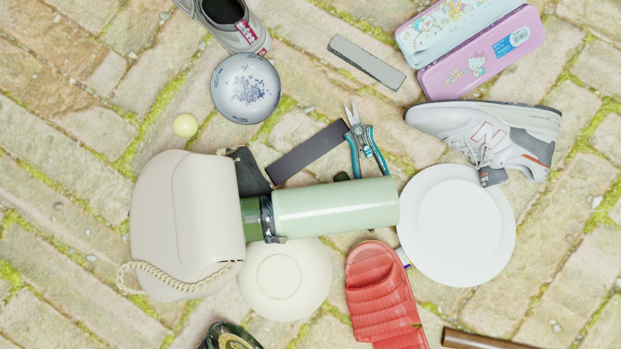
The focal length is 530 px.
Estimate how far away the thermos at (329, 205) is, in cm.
76.8
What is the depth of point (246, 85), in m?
0.822
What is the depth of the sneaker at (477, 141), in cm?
79.3
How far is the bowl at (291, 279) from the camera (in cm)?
79.6
